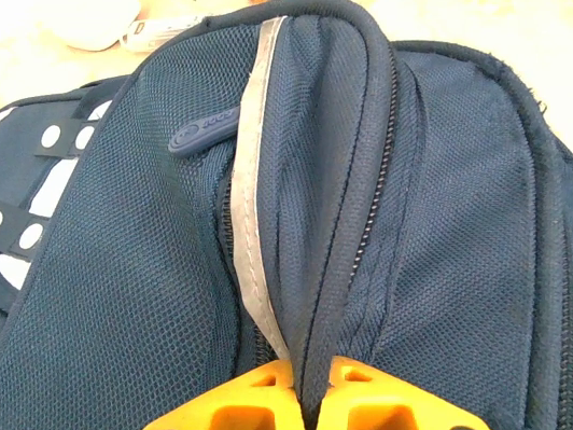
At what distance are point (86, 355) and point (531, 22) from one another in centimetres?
45.8

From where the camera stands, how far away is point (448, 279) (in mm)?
116

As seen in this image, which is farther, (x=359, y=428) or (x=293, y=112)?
(x=293, y=112)

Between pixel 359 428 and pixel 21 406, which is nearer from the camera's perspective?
pixel 359 428

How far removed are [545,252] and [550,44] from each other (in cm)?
35.1

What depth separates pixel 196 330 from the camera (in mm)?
124

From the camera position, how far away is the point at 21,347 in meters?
0.145

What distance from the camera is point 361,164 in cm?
9.2

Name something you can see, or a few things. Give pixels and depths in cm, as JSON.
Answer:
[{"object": "backpack", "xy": [449, 238], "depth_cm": 12.0}]

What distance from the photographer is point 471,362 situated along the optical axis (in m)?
0.106

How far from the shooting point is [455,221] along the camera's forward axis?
0.401 ft

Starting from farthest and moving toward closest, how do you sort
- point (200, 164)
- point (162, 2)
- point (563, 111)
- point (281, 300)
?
1. point (162, 2)
2. point (563, 111)
3. point (200, 164)
4. point (281, 300)

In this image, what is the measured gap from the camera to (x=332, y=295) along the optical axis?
81 millimetres

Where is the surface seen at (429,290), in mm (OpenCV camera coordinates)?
(40, 21, 115)

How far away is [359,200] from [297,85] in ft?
0.148

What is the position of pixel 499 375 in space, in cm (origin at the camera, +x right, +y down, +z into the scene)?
(5.4, 4.1, 10.3)

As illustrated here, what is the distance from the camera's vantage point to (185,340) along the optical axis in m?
0.125
